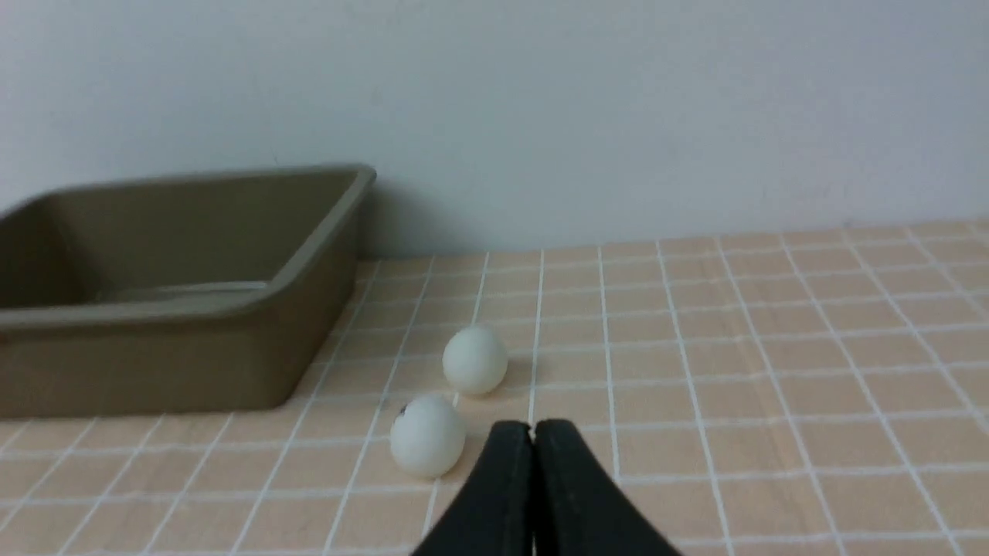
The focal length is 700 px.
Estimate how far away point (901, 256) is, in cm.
52.7
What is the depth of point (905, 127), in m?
0.54
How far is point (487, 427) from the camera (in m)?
0.41
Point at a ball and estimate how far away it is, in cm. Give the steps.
Location: (427, 439)
Edges: (405, 472), (450, 403)
Span in the image = √((450 − 405)² + (472 − 403)²) = 82 px
Real span ≈ 4.2 cm
Distance = focal length × real span ÷ span in the image = 700 × 4.2 ÷ 82 = 35.9 cm
